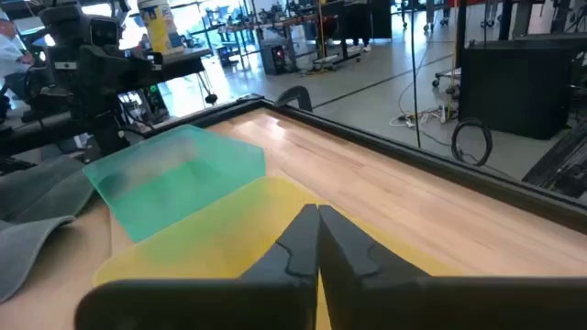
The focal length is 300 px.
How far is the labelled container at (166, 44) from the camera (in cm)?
109.3
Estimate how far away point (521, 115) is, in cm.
196.0
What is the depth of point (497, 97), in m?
2.016
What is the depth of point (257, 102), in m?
0.782
